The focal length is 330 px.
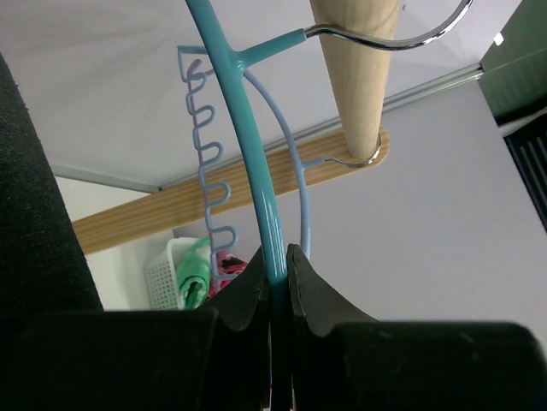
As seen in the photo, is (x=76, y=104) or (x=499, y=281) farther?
(x=499, y=281)

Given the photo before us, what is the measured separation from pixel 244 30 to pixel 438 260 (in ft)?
2.31

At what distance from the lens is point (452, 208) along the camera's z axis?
84.5 centimetres

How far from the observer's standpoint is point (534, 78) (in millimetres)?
1774

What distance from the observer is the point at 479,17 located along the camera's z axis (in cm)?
63.9

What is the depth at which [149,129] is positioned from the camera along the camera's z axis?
0.67 meters

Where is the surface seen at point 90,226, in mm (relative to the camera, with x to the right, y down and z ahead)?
(-240, 26, 423)

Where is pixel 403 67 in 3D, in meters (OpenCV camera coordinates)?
(0.286, -0.315, 0.752)

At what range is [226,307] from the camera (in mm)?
78

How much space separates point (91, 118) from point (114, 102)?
6.1cm

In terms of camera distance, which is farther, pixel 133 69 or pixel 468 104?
pixel 468 104

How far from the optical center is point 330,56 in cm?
13.7

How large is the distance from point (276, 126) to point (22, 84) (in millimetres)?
551

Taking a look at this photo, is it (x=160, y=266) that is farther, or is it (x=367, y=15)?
(x=160, y=266)

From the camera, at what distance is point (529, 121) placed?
2.54 meters

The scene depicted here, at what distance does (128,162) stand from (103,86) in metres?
0.32

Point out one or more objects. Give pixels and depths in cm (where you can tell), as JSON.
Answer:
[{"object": "rail", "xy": [355, 68], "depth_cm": 13.8}, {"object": "hanger", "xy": [245, 128]}]

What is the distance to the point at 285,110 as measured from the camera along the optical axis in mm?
794
